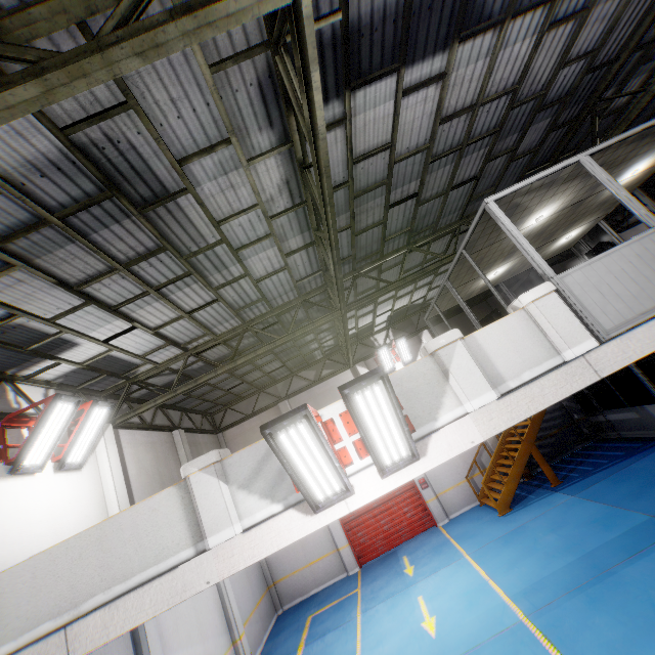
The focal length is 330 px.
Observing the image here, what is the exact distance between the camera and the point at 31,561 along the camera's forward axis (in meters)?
4.70

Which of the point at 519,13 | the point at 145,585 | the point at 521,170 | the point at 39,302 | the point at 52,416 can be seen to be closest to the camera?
the point at 145,585

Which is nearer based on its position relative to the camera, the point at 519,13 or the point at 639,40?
the point at 519,13

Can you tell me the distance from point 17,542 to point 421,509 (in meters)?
13.8

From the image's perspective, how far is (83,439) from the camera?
7.62 m

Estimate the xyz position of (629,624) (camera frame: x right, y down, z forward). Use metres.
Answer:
(5.09, 5.00, 5.51)

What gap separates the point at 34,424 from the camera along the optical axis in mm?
7133

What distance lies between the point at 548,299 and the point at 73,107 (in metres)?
6.82

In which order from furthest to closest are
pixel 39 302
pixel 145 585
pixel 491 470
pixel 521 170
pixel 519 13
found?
pixel 491 470, pixel 521 170, pixel 39 302, pixel 519 13, pixel 145 585

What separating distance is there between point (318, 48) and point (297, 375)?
1425 cm

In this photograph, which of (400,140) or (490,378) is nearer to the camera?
(490,378)

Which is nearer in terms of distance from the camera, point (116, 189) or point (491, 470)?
point (116, 189)

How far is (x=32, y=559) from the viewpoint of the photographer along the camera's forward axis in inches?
185

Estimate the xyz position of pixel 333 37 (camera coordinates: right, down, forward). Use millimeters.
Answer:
(75, -3859, 4355)

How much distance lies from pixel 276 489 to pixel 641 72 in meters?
12.6

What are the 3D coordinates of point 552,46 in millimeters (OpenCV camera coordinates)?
(4220, -5278, 6152)

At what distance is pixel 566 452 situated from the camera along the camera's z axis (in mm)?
14828

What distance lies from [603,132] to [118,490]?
55.9 feet

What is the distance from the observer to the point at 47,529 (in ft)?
21.3

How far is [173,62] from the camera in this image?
3.83m

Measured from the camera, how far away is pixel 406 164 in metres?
7.18

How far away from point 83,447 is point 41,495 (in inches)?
46.6

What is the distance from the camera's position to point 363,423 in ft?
13.2
